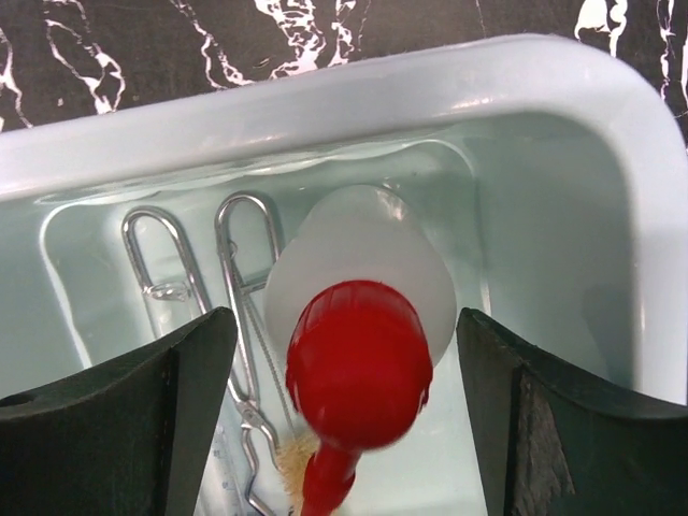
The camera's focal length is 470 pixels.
(1) please estimate depth for the surface at (141, 443)
Report lengths in cm.
Solution: ~8.8 cm
(2) Quick one: depth of the surface at (199, 237)? Report lengths in cm.
Solution: ~23.3 cm
(3) Depth check: which is nearer the camera, the surface at (94, 413) or the surface at (283, 191)?
Solution: the surface at (94, 413)
(4) So how far away from us is the surface at (684, 212) in this picture? Report lengths in cm.
Solution: ~8.0 cm
(5) I want to know how far the surface at (375, 339) is from the camera. Report lengths in cm.
Solution: ~9.3 cm
(6) Range to the surface at (307, 389)? Report lengths in cm.
Solution: ~9.3 cm
(7) What's the spatial distance between the surface at (375, 339) and the surface at (94, 413)? Report lengths in cm.
Solution: ~5.0 cm
